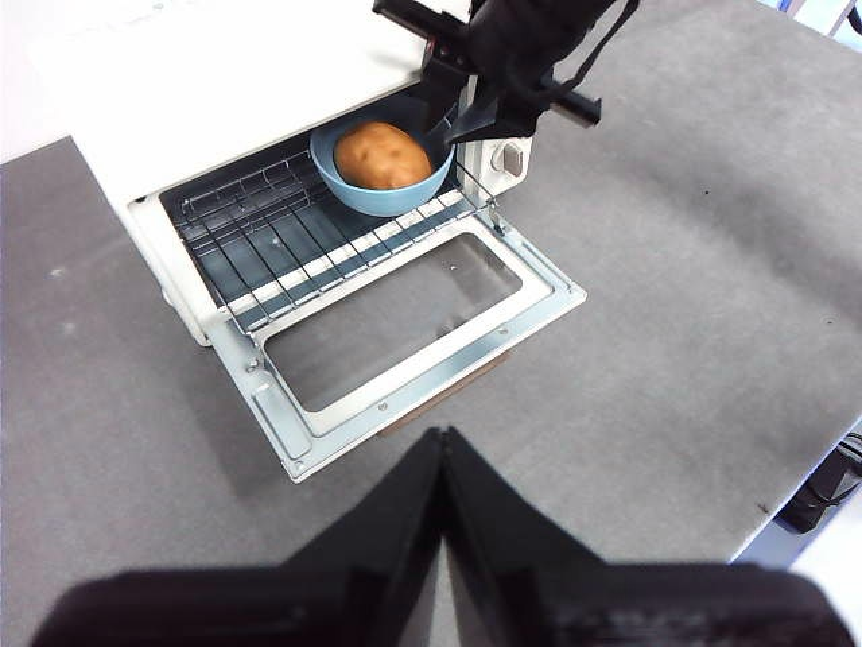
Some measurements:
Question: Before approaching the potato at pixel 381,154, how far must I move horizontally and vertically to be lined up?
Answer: left 5.1 centimeters and up 2.5 centimeters

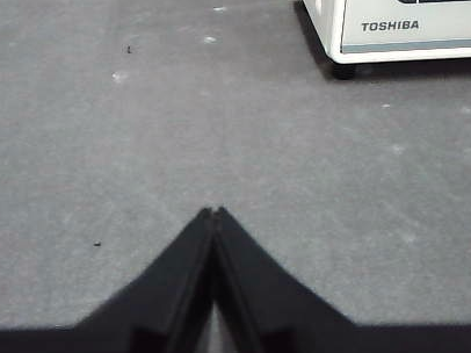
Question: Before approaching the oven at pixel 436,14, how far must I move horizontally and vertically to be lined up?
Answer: right 15.9 centimeters and up 0.9 centimeters

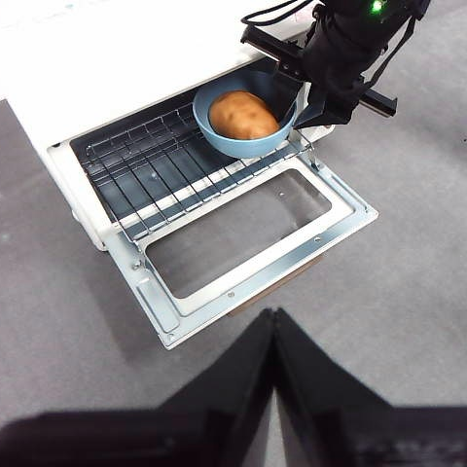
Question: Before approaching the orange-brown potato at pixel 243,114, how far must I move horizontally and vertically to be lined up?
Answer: left 3.5 centimeters and up 2.2 centimeters

